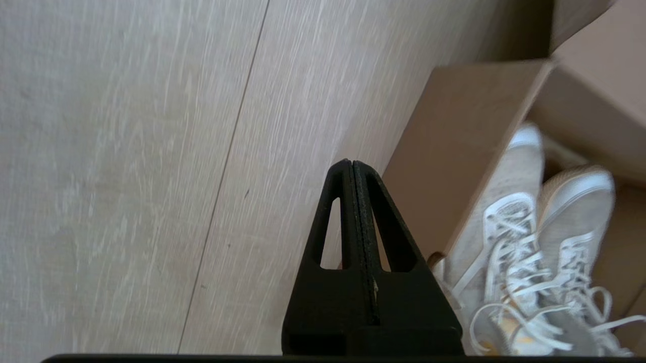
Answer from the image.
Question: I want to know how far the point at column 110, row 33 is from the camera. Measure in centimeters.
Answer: 23.3cm

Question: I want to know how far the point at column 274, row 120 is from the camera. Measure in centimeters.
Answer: 27.9cm

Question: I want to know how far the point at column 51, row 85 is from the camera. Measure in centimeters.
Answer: 23.4cm

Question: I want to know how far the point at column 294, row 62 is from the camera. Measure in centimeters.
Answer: 26.9cm

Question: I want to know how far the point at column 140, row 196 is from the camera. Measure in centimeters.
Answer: 27.1cm

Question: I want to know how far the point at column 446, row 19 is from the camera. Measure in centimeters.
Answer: 28.5cm

